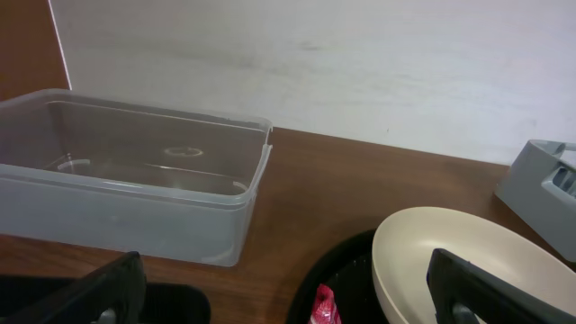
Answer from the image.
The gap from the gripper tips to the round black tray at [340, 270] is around 23.3 cm.
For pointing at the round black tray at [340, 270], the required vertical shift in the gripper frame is down.
